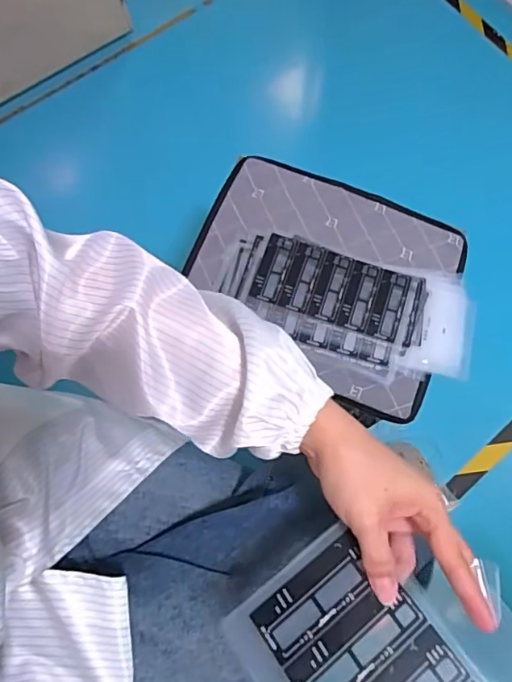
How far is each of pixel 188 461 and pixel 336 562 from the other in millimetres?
217

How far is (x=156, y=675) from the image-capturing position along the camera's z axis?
438 mm

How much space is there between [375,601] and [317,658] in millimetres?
48

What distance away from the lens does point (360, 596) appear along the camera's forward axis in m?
0.35

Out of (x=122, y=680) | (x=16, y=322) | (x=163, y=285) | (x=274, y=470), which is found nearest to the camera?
(x=16, y=322)

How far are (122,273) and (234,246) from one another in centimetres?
30.1

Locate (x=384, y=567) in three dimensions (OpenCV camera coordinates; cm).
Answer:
(8.2, 13.8, 34.4)

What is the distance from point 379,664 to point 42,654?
22.6 centimetres

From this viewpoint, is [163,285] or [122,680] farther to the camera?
[122,680]

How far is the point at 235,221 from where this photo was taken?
69.0 centimetres

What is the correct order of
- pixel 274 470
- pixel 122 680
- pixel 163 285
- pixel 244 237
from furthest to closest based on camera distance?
pixel 244 237, pixel 274 470, pixel 122 680, pixel 163 285

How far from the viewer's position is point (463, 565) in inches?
13.18

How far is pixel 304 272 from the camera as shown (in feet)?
2.11

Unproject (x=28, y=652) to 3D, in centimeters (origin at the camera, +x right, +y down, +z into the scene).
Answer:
(-14.8, 20.4, 39.4)

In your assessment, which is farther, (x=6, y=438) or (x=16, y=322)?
(x=6, y=438)

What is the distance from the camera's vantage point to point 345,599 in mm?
356

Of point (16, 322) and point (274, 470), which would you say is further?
point (274, 470)

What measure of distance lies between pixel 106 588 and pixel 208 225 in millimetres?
437

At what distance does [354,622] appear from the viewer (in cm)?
35.0

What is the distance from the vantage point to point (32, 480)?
1.468 feet

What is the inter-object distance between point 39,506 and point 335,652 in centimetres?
24.1

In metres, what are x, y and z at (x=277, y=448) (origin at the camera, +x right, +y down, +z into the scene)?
(0.018, 0.073, 0.386)

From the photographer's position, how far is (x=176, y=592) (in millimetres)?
455
